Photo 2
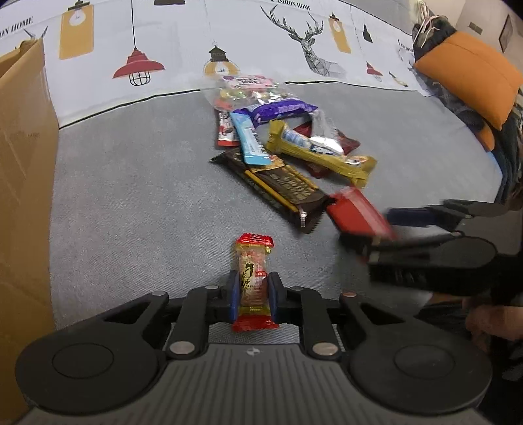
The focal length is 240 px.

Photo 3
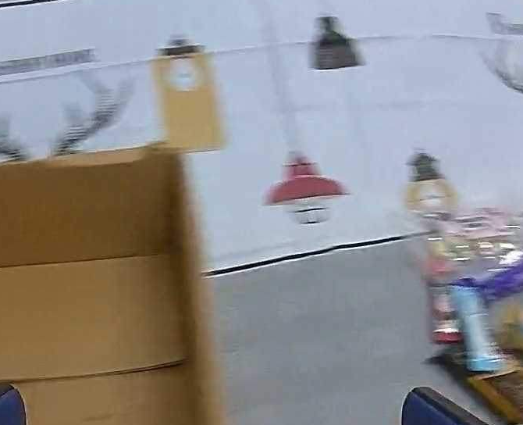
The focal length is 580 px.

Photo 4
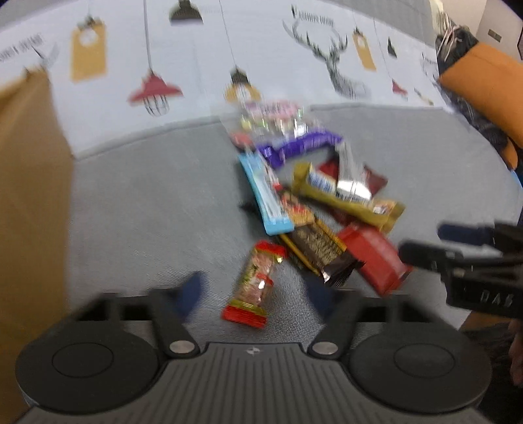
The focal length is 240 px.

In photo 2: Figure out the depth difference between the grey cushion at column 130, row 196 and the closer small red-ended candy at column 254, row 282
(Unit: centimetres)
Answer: 5 cm
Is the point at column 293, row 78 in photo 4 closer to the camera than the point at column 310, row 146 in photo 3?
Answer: Yes
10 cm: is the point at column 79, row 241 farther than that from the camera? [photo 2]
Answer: Yes
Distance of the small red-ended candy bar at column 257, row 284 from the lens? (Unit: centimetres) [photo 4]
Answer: 18 cm
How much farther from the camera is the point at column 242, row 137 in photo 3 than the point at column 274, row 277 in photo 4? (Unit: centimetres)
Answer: 40 cm
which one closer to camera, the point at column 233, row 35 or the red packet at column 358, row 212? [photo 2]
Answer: The red packet at column 358, row 212
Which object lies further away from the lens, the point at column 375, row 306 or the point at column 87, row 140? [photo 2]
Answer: The point at column 87, row 140
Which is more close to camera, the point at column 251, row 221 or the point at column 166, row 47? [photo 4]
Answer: The point at column 251, row 221
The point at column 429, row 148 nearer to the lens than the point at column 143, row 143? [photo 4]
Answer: No
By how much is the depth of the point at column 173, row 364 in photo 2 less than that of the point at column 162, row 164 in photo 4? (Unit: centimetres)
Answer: 20 cm
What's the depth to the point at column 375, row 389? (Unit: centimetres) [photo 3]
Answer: 42 cm
